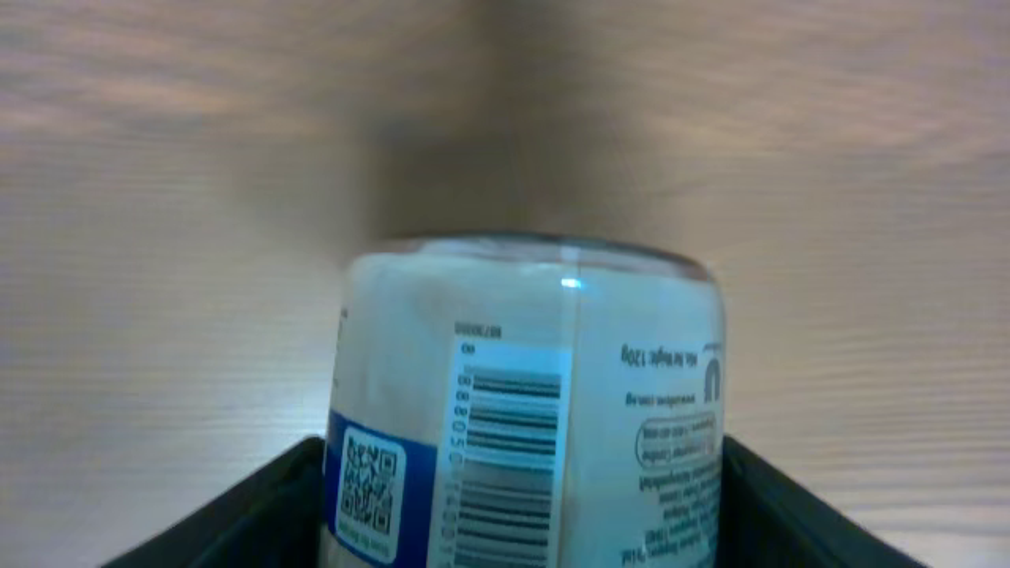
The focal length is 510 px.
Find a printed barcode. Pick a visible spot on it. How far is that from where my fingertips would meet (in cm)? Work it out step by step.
Where the fingertips would meet: at (504, 465), depth ≈ 9.5 cm
Printed barcode: at (502, 499), depth ≈ 6.2 cm
Ahead = object depth − fingertip depth = 6.2 − 9.5 = -3.3 cm
Right of the fingertips ≈ 0.0 cm
Down from the fingertips ≈ -0.8 cm
Distance = √(ahead² + right² + down²) = √((-3.3)² + 0.0² + (-0.8)²) = 3.4 cm
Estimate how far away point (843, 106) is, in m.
0.218
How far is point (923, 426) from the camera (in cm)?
22.5
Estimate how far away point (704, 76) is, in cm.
21.0
